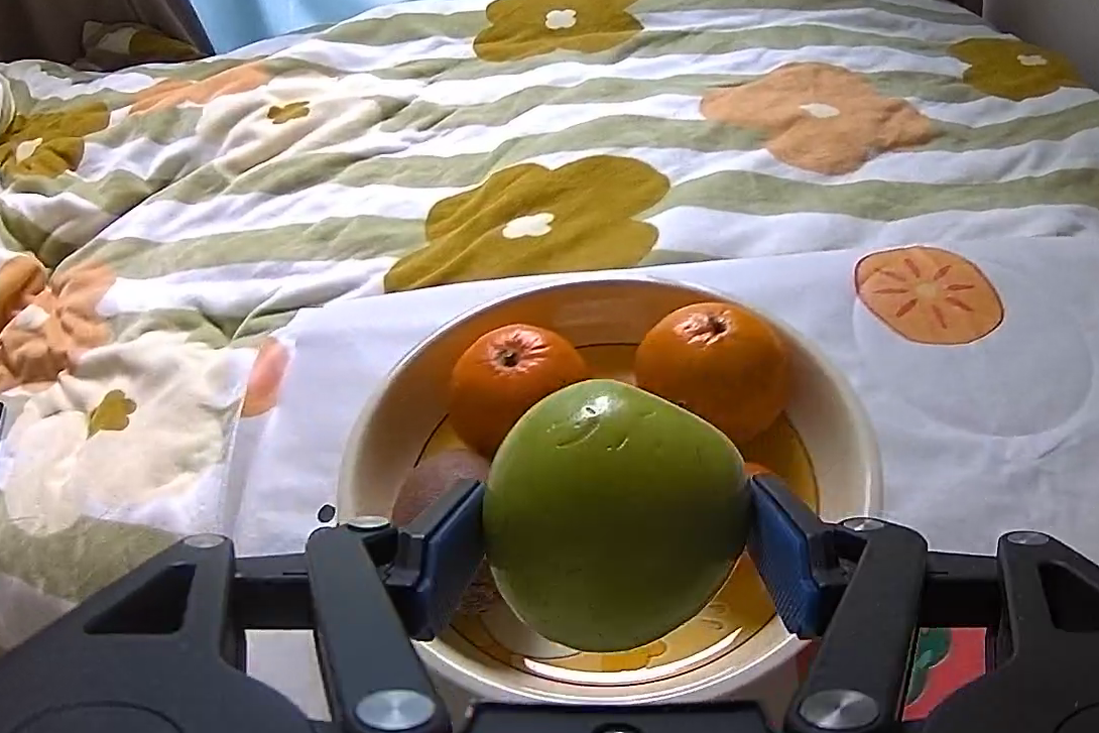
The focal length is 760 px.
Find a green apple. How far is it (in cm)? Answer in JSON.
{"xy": [616, 512], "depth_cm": 12.5}
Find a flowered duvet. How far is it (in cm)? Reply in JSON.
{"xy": [530, 109], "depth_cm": 93.0}
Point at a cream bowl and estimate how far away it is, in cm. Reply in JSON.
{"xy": [853, 421], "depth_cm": 27.5}
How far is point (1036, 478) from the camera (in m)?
0.288
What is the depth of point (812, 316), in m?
0.371
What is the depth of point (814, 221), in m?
0.726
